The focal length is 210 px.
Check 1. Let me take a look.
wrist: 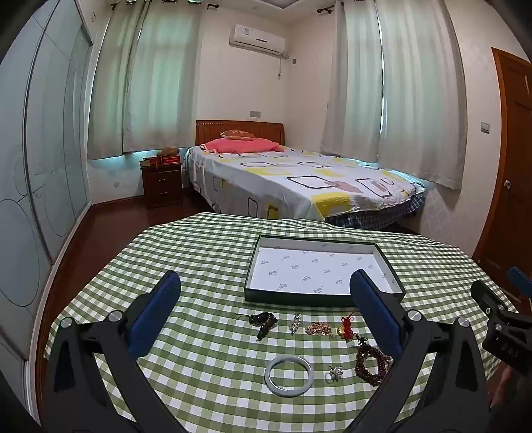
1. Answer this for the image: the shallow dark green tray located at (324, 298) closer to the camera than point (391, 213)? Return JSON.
{"answer": true}
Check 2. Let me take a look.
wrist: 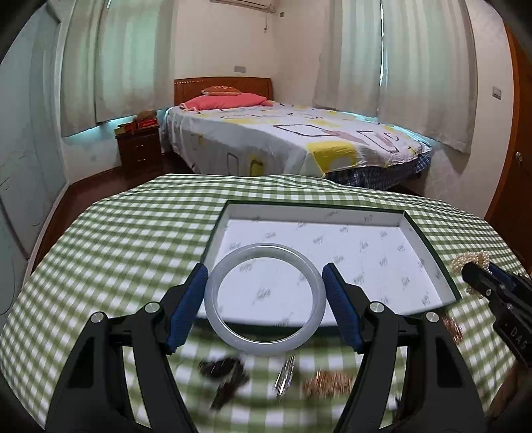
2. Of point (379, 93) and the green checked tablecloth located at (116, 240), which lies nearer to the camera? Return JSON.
{"answer": "green checked tablecloth located at (116, 240)"}
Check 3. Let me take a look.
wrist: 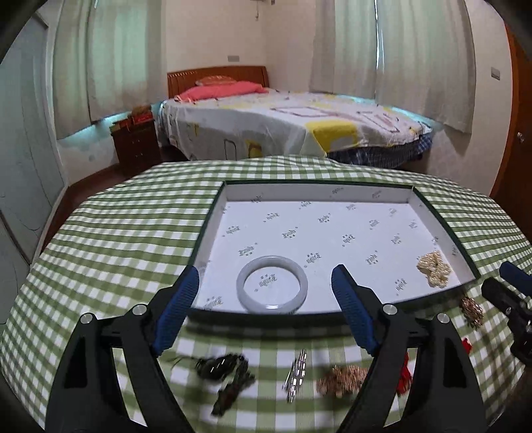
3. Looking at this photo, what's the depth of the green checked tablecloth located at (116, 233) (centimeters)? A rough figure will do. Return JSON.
{"answer_cm": 26}
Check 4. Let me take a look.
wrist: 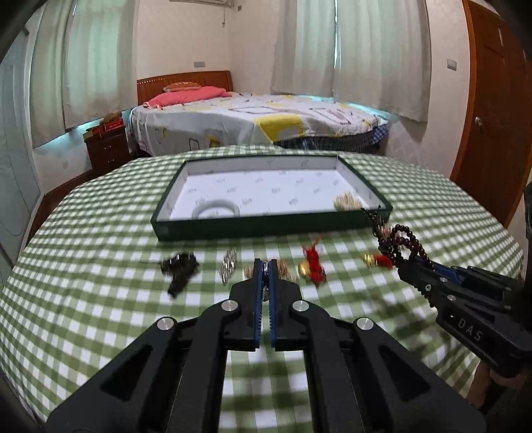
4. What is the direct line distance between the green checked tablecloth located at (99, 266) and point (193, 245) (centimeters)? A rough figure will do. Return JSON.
{"answer_cm": 14}
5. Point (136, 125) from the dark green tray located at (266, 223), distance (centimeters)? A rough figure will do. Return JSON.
{"answer_cm": 206}
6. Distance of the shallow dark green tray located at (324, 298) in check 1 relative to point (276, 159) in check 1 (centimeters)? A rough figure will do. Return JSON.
{"answer_cm": 157}
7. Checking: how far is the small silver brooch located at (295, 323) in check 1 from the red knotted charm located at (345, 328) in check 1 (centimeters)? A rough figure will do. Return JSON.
{"answer_cm": 9}
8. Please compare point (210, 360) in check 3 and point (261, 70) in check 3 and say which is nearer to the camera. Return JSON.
{"answer": "point (210, 360) in check 3"}
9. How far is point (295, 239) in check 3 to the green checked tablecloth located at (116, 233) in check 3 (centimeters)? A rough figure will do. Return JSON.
{"answer_cm": 28}
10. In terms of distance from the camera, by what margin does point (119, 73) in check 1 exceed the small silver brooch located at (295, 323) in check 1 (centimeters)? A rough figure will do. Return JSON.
{"answer_cm": 110}
